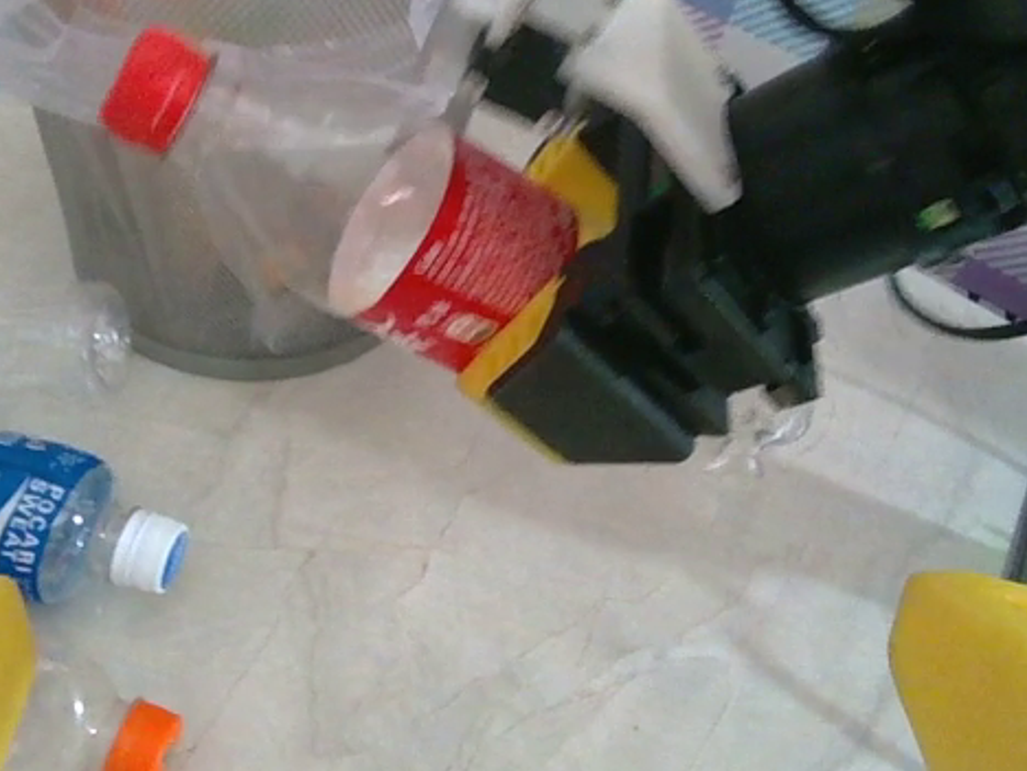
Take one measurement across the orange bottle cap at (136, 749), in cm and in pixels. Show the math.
Real span ~ 1.9 cm
Opposite edges: (113, 741), (165, 760)
Apparent span = sqrt((165 - 113)**2 + (760 - 741)**2) = 55 px
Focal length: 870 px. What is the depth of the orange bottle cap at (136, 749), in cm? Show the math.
Distance = focal length * real span / apparent span = 870 * 1.9 / 55 = 30.1 cm
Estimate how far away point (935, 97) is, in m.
0.180
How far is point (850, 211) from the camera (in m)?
0.194
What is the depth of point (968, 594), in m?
0.082
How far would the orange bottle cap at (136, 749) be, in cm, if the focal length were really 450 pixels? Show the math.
Distance = focal length * real span / apparent span = 450 * 1.9 / 55 = 15.5 cm
